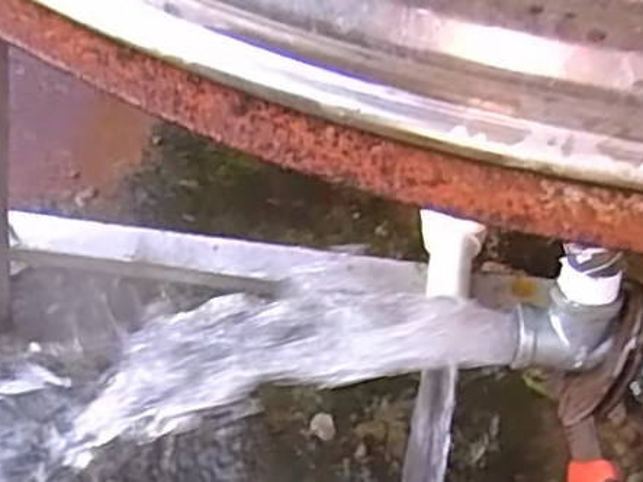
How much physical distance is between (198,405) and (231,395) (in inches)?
1.07

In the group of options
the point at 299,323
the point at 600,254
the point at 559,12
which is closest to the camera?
the point at 559,12

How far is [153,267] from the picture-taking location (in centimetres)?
55.3

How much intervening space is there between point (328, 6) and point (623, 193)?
0.106 m

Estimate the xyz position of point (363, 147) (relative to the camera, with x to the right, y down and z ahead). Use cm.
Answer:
(1.3, -2.9, 27.1)

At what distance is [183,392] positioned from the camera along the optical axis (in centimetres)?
52.8

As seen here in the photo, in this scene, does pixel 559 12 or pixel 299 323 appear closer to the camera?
pixel 559 12

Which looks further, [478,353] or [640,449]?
[640,449]

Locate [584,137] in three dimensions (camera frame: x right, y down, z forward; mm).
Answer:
(78, -31, 258)

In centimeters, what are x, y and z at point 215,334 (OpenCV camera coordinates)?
(-6.4, 5.7, 53.2)

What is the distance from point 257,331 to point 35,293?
0.288 m

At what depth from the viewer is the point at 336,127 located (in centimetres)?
27.2

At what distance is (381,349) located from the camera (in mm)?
443

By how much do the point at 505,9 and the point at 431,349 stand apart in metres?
0.239

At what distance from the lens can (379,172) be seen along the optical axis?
0.266m

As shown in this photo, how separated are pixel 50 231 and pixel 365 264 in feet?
0.644

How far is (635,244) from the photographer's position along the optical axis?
0.256m

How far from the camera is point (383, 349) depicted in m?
0.443

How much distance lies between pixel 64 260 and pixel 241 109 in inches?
12.55

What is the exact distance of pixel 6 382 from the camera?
27.01 inches

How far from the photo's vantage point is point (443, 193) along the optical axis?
0.263m

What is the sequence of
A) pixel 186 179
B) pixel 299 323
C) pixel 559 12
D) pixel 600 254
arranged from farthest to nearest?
pixel 186 179
pixel 299 323
pixel 600 254
pixel 559 12

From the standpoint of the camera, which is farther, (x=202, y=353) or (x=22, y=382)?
(x=22, y=382)
